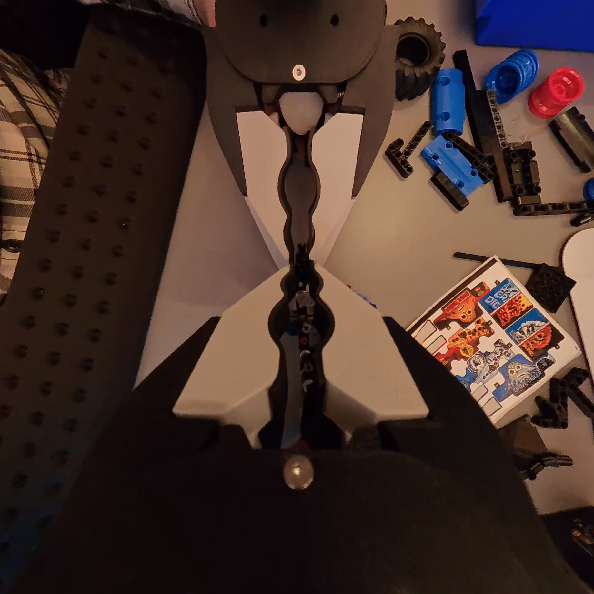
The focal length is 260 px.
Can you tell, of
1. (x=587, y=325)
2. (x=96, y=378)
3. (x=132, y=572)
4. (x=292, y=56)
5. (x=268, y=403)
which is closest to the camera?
(x=132, y=572)

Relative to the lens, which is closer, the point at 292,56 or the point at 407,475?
the point at 407,475

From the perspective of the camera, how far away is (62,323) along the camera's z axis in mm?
193

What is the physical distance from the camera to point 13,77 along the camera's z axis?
239 millimetres

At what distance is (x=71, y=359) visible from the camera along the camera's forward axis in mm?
192

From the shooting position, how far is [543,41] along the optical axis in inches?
8.85

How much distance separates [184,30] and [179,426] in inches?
11.57

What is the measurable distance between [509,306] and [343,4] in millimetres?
236

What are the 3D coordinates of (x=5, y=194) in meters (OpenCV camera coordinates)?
(-0.227, -0.080, 0.205)

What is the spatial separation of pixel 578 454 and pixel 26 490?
0.42m

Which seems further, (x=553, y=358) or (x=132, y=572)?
(x=553, y=358)

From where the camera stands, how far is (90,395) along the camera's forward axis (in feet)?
0.63

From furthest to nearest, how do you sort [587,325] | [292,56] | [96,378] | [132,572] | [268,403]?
[587,325] → [96,378] → [292,56] → [268,403] → [132,572]

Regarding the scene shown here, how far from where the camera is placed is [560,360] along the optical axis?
211 mm

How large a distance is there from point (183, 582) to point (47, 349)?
0.22 meters

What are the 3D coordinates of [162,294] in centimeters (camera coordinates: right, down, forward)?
(-11.0, -0.3, 21.6)

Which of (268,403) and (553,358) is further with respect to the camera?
(553,358)

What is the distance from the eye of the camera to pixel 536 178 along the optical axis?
219mm

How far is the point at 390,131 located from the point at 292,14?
14.9 cm

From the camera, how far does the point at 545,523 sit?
0.668 ft

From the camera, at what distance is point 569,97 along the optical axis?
0.21m

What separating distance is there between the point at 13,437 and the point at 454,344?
33.8 cm

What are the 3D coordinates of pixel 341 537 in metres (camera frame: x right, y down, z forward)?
(0.007, 0.038, 0.042)
